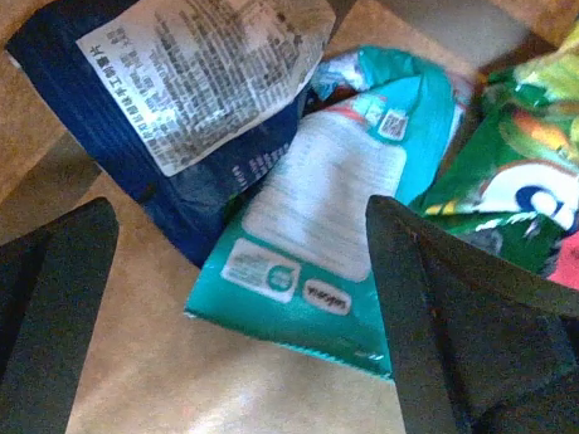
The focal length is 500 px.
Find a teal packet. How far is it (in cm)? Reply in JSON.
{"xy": [286, 278], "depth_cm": 19.0}
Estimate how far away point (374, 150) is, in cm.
21.0
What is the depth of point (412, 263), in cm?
10.8
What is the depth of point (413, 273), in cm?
10.9
